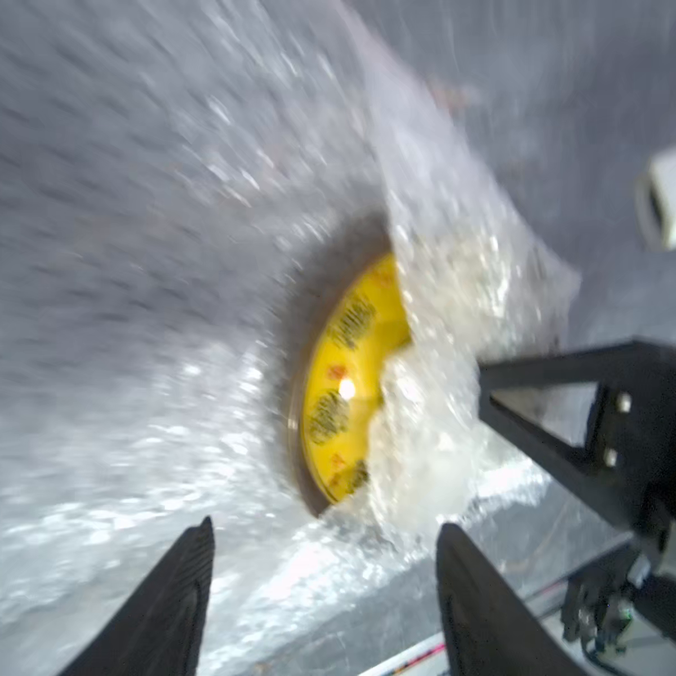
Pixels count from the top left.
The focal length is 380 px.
the yellow dinner plate near <345, 375> horizontal offset from tool tip	1.6 centimeters to the right
depth reading for the yellow dinner plate near <345, 375>	16.3 centimeters
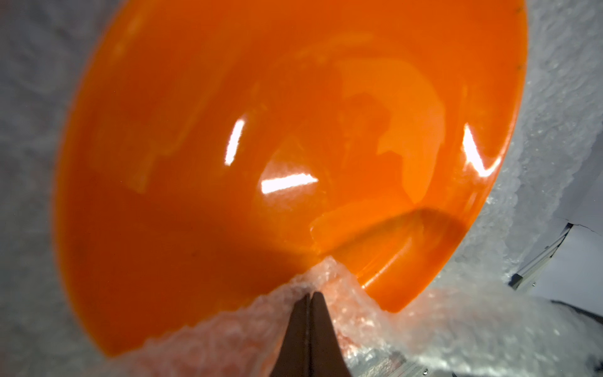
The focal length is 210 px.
the orange plate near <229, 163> horizontal offset from tool tip	2.1 centimeters to the left
depth reading for the orange plate	6.1 centimeters
